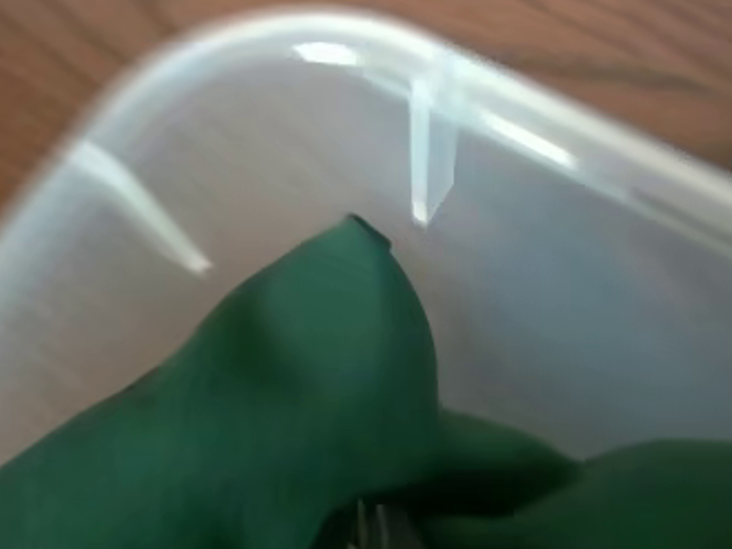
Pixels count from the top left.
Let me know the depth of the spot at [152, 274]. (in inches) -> Looks like 8.8 inches.
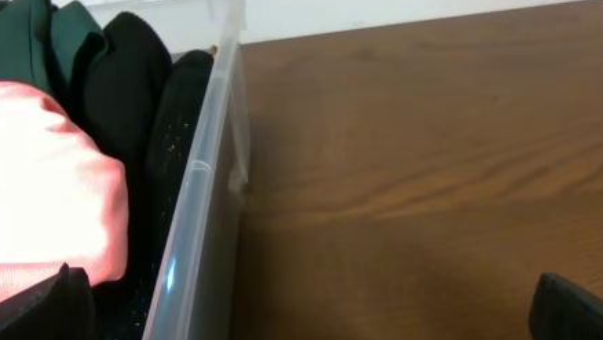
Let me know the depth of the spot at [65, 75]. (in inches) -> Looks like 10.2 inches.
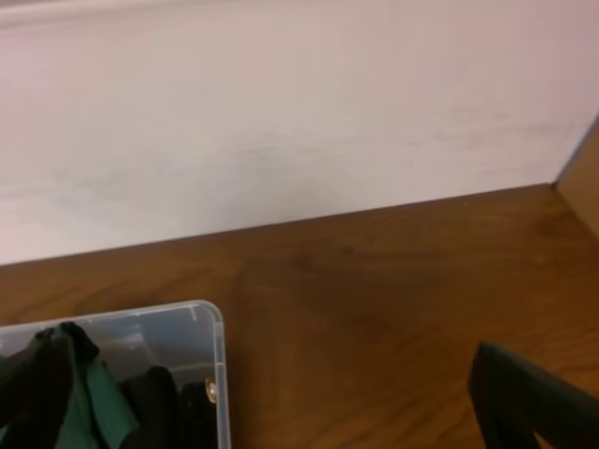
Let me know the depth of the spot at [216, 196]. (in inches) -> Looks like 23.4 inches.
